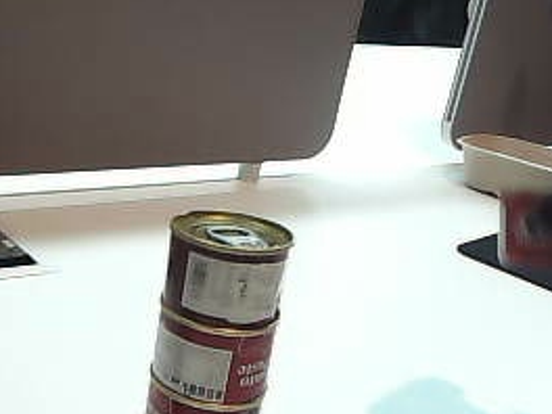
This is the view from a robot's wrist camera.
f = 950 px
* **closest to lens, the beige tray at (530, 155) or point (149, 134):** point (149, 134)
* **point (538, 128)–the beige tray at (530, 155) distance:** 9 cm
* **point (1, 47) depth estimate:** 73 cm
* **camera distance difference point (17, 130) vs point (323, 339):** 11 cm
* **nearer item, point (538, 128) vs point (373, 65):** point (538, 128)
